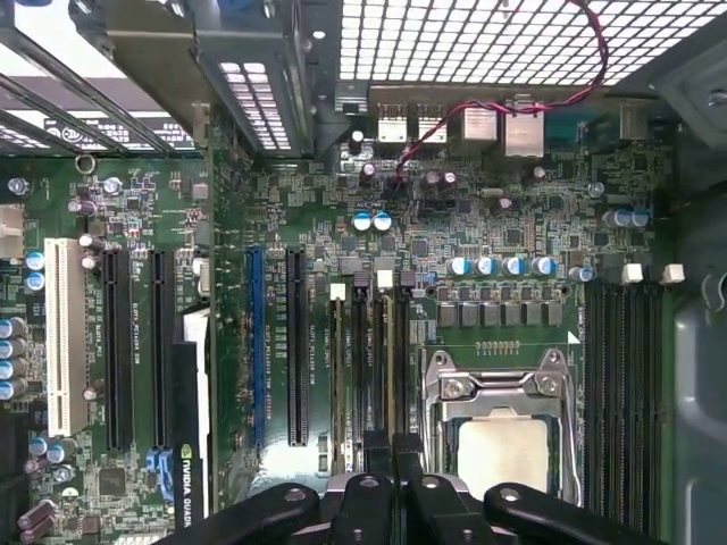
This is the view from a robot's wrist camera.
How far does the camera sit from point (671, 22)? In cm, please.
~13.4cm.
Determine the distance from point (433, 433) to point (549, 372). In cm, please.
~6.2cm.
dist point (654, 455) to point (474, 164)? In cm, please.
~17.0cm.
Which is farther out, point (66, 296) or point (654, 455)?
Point (654, 455).
